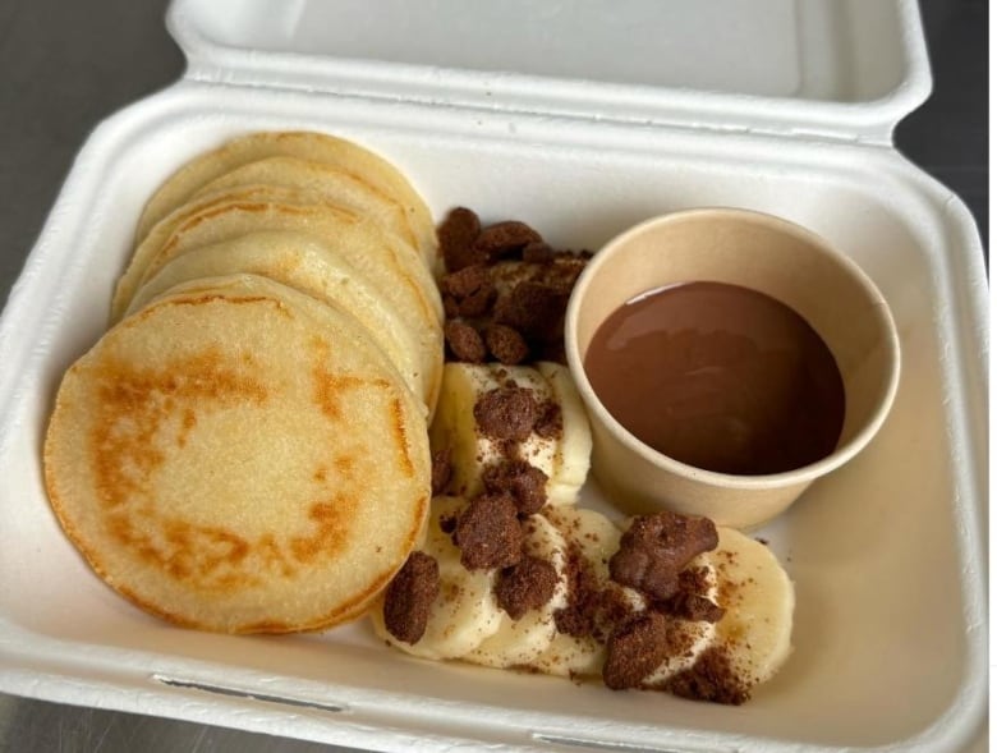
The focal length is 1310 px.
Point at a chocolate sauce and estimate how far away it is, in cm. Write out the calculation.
Position in the image: (718, 377)
Edges: (593, 339), (844, 416)
Size in the image = sqrt((844 - 593)^2 + (416 - 339)^2) = 263 px
True size ≈ 5.9 cm
Distance from the camera = focal length * true size / size in the image = 1310 * 5.9 / 263 = 29.4 cm
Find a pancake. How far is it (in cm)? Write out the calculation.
Position in the image: (240, 460)
Edges: (56, 407), (425, 514)
Size in the image = sqrt((425 - 56)^2 + (514 - 407)^2) = 384 px
True size ≈ 8.0 cm
Distance from the camera = focal length * true size / size in the image = 1310 * 8.0 / 384 = 27.3 cm
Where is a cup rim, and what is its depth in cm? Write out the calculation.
Position in the image: (706, 473)
Edges: (568, 304), (892, 402)
Size in the image = sqrt((892 - 568)^2 + (402 - 304)^2) = 338 px
True size ≈ 7.1 cm
Distance from the camera = focal length * true size / size in the image = 1310 * 7.1 / 338 = 27.5 cm
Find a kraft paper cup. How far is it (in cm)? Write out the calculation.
Position in the image: (757, 270)
Edges: (609, 495), (823, 242)
Size in the image = sqrt((823 - 609)^2 + (495 - 242)^2) = 331 px
True size ≈ 7.4 cm
Distance from the camera = focal length * true size / size in the image = 1310 * 7.4 / 331 = 29.3 cm
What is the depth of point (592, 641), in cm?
27.7
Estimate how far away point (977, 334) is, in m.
0.286
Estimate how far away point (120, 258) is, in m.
0.305
